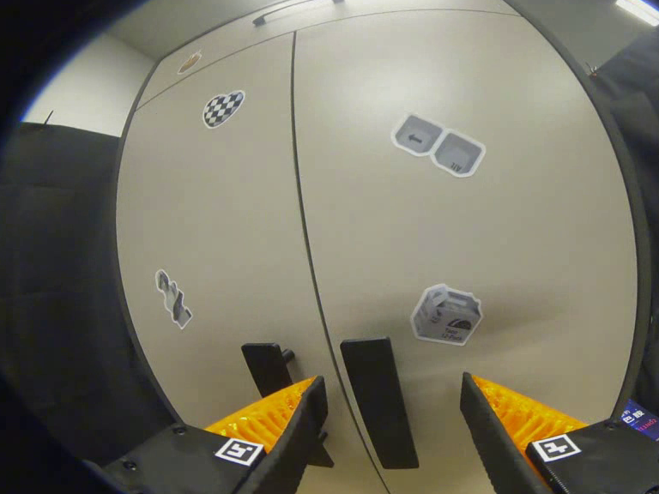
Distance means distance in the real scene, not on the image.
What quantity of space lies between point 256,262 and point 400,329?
0.396 feet

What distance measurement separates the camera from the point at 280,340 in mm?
203

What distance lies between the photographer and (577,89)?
0.410 ft

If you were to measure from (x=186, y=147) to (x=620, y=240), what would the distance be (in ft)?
1.305

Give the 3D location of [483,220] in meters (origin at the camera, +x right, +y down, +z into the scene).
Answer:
(0.099, -0.021, 0.159)

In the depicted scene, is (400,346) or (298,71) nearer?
(400,346)

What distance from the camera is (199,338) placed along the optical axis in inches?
9.05

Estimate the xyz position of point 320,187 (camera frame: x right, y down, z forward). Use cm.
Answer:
(-0.8, -4.8, 19.2)

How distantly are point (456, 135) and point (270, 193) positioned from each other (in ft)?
0.469

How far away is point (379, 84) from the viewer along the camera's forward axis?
0.590 ft

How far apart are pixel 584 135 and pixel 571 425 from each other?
227 mm

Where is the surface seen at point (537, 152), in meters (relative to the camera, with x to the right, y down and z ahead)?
(0.142, -0.082, 0.144)

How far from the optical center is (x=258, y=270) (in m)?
0.207

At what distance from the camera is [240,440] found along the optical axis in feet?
0.234

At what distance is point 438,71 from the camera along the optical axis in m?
0.166

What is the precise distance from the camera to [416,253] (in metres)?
0.173

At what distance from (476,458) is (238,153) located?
1.240ft

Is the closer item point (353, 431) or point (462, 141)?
point (462, 141)

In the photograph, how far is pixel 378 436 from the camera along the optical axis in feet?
0.493

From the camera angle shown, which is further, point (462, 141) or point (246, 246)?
point (246, 246)

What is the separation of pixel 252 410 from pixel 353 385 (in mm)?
73
